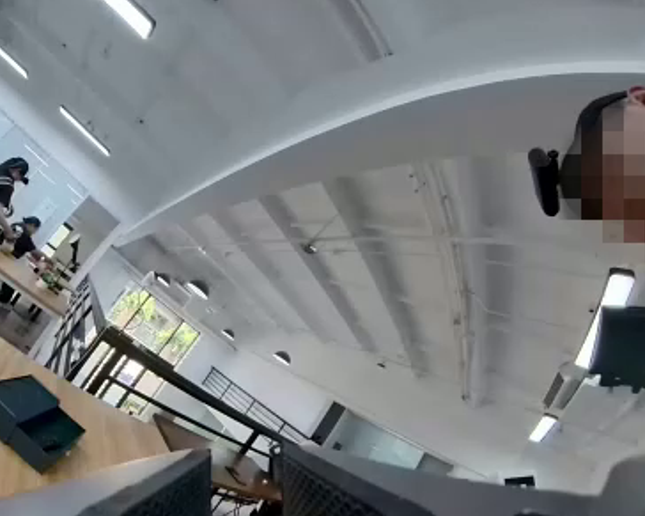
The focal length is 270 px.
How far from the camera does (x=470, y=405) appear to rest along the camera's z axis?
493.3 cm

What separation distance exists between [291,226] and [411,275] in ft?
6.34

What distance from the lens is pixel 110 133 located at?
4.01m

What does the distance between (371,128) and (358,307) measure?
14.373ft

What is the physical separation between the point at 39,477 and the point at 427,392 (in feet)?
20.96

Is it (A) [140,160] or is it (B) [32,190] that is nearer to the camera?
(B) [32,190]

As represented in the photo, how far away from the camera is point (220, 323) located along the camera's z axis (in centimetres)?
658.4

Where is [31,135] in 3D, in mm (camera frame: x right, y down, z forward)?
(-4942, -2638, 2994)

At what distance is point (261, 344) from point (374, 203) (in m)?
5.11

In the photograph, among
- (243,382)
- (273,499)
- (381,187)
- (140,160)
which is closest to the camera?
(273,499)

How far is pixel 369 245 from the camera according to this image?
375.4 centimetres

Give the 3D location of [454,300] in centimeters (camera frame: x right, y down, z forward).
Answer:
(162.8, 46.5, 328.1)

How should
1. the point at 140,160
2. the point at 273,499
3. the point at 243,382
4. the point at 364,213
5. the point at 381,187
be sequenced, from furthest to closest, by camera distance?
1. the point at 243,382
2. the point at 140,160
3. the point at 364,213
4. the point at 381,187
5. the point at 273,499

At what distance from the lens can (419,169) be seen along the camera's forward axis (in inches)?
91.16

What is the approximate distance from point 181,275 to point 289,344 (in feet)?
11.74

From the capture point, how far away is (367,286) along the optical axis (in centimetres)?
449.3

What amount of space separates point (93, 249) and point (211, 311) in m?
3.38

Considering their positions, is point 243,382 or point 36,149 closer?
point 36,149

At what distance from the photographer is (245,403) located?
19.361 feet

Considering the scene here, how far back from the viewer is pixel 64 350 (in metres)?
1.50

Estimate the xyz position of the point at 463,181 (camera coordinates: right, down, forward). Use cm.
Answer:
(116.9, -64.4, 224.6)

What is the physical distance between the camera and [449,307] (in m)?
3.51

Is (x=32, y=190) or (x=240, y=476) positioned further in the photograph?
(x=32, y=190)
